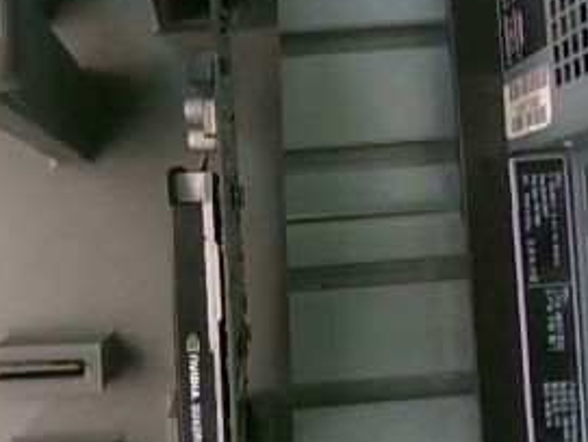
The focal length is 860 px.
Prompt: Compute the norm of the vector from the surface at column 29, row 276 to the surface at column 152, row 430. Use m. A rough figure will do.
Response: 0.07

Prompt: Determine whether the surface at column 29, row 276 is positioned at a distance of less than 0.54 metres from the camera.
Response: yes

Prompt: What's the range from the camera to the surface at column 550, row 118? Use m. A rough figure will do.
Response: 0.24

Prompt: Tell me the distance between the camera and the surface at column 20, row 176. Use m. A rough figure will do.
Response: 0.28

